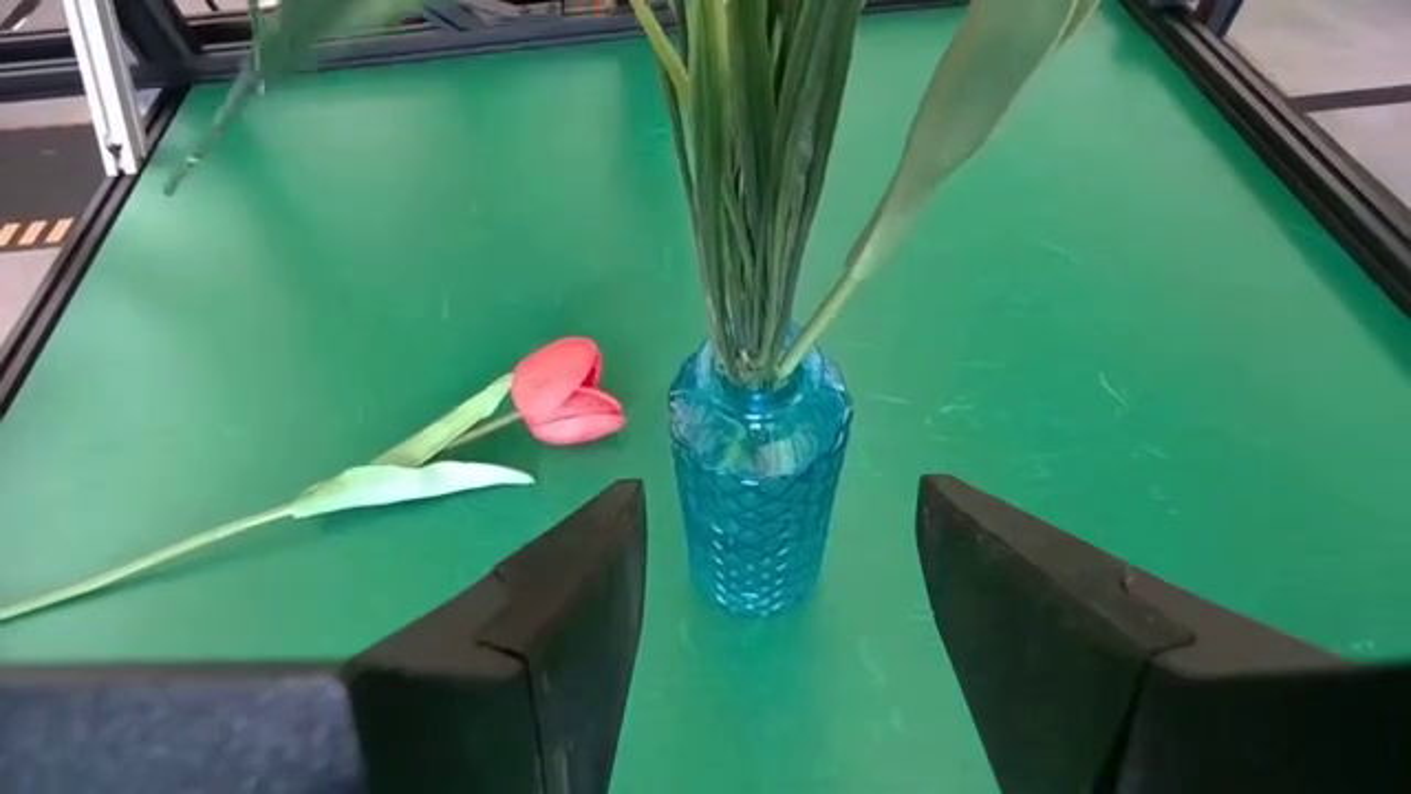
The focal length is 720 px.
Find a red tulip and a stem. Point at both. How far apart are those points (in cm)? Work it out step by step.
Red tulip: at (569, 411), depth ≈ 32.0 cm
Stem: at (228, 530), depth ≈ 32.0 cm
Gap in the image plane ≈ 16.4 cm
Depth gap = 32.0 - 32.0 = 0.0 cm
Straight-line distance = √(gap in the image plane² + depth gap²) = √(16.4² + 0.0²) = 16.4 cm
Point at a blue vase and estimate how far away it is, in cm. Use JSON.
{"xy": [757, 440], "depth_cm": 19.5}
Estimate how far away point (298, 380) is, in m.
0.37
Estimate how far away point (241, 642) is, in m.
0.29
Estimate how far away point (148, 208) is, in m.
0.46
